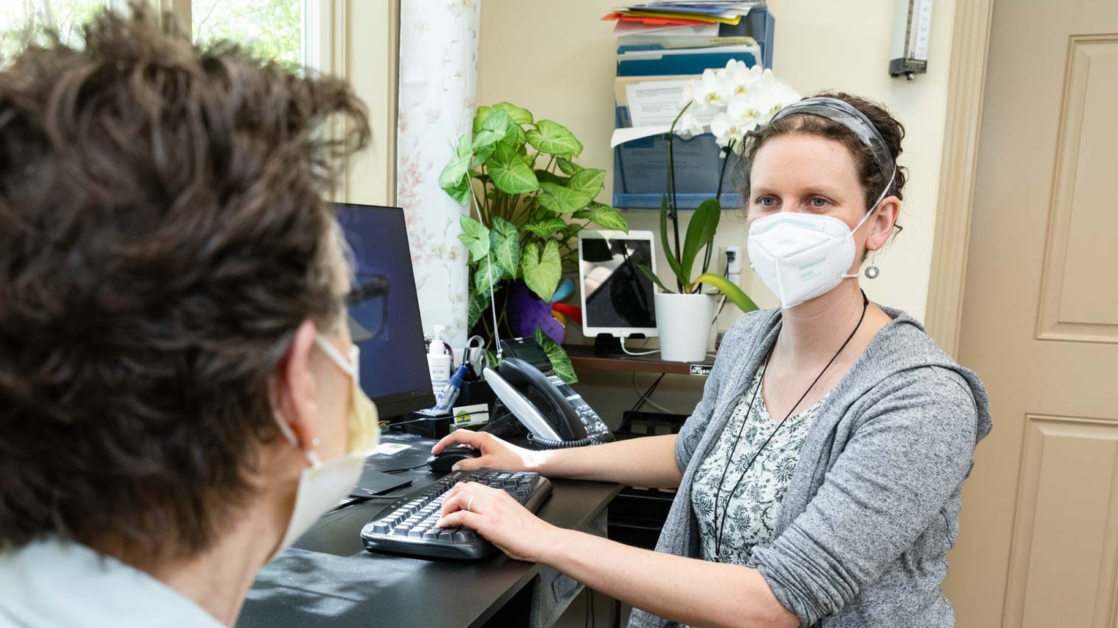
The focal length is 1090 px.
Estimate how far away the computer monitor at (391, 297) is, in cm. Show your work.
Edges: (366, 204), (400, 415)
True size parallel to the image plane ≈ 38.3 cm
Size in the image = √((400 − 366)² + (415 − 204)²) = 214 px
Depth = focal length × true size / size in the image = 1090 × 38.3 / 214 = 195.1 cm
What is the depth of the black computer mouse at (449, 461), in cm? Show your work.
Edges: (430, 471), (472, 447)
True size parallel to the image plane ≈ 8.4 cm
Size in the image = √((472 − 430)² + (471 − 447)²) = 48 px
Depth = focal length × true size / size in the image = 1090 × 8.4 / 48 = 190.8 cm
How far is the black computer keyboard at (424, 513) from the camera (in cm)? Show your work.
Edges: (361, 537), (551, 484)
True size parallel to the image plane ≈ 25.8 cm
Size in the image = √((551 − 361)² + (537 − 484)²) = 197 px
Depth = focal length × true size / size in the image = 1090 × 25.8 / 197 = 142.8 cm
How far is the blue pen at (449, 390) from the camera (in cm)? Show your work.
Edges: (467, 363), (436, 414)
True size parallel to the image plane ≈ 12.5 cm
Size in the image = √((467 − 436)² + (414 − 363)²) = 60 px
Depth = focal length × true size / size in the image = 1090 × 12.5 / 60 = 227.1 cm
